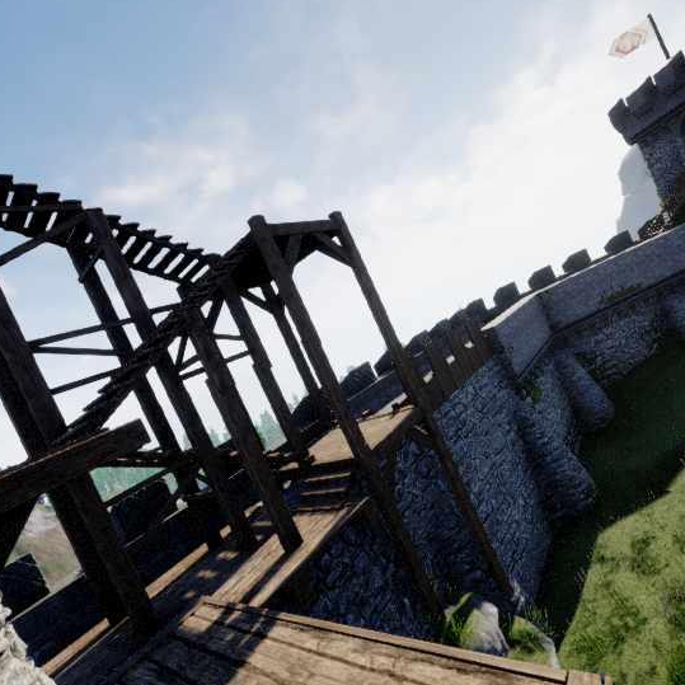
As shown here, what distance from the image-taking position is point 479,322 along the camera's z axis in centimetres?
2784

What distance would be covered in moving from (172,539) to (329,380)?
19.2 feet

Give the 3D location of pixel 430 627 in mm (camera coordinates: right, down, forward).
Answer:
(1994, 6449, 9067)

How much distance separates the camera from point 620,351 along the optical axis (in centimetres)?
2552

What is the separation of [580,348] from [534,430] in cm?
1030

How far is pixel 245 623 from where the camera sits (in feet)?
19.7

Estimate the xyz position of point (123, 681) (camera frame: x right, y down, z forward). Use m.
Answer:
(-3.22, 5.01, 6.00)

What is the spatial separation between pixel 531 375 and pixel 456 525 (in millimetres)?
11539

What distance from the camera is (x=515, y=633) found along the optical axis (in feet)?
34.8

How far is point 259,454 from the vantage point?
26.2ft

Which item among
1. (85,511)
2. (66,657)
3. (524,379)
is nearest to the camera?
(85,511)

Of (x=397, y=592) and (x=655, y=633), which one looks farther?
(x=655, y=633)

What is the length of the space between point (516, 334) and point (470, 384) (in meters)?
5.69

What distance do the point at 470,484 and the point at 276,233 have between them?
1071 cm

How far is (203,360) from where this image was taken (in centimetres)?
782

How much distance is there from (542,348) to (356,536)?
59.0 ft

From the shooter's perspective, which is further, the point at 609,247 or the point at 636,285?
the point at 609,247

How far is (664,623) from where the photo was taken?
9882mm

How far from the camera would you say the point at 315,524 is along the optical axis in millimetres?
8598

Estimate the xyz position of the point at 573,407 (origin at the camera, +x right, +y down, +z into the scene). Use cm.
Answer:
(1398, 393, 2418)

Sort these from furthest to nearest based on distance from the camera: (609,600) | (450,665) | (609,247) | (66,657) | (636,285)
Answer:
(609,247) → (636,285) → (609,600) → (66,657) → (450,665)

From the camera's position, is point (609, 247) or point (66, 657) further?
point (609, 247)

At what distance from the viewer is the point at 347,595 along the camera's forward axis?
7903 mm
